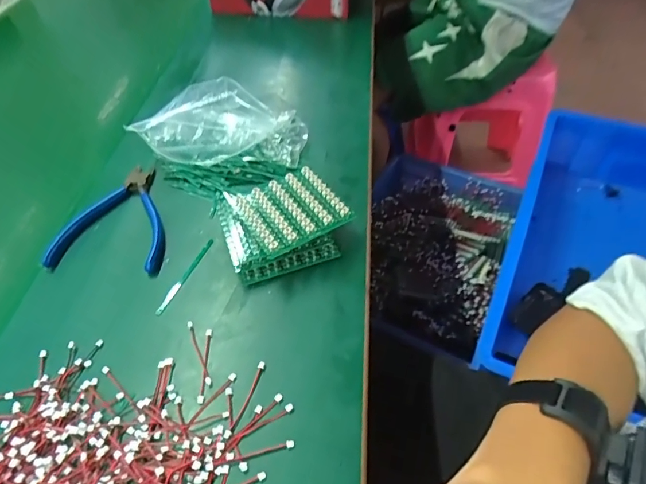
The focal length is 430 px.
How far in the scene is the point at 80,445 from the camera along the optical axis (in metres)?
0.291

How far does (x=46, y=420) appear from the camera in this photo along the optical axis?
30.0cm

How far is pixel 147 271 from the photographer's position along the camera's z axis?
1.272 ft

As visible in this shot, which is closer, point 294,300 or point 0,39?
point 294,300

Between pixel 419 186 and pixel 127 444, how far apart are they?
891 millimetres

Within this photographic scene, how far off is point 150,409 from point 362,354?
6.22 inches

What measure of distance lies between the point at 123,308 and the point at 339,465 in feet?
0.717

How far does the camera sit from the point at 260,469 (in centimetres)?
28.3

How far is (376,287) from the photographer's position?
0.821 m

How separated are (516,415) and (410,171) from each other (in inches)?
34.11

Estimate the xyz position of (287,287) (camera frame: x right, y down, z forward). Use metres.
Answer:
(-0.031, 0.040, 0.378)

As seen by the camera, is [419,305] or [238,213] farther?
[419,305]

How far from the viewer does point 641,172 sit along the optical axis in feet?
3.154

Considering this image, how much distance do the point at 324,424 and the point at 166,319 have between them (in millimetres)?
156

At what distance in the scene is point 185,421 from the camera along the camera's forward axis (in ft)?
1.000

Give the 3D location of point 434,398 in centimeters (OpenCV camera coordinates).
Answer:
(12.5, 17.5, 48.6)

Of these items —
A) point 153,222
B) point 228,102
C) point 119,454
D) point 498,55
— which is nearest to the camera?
point 119,454

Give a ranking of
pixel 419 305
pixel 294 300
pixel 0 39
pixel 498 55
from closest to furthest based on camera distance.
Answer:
1. pixel 294 300
2. pixel 419 305
3. pixel 0 39
4. pixel 498 55

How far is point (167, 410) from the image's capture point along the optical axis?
1.009 ft

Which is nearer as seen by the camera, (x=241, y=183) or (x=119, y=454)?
(x=119, y=454)

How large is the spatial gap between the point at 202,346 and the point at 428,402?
0.273 m

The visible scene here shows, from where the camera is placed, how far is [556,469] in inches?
8.68

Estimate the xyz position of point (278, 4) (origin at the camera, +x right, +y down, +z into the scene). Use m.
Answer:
(-0.074, -0.394, 0.722)
